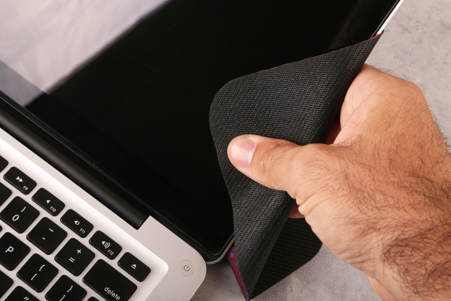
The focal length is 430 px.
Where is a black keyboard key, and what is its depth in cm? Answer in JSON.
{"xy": [37, 273], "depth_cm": 22.8}
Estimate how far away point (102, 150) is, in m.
0.264
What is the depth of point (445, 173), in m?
0.244
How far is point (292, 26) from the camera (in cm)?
28.2
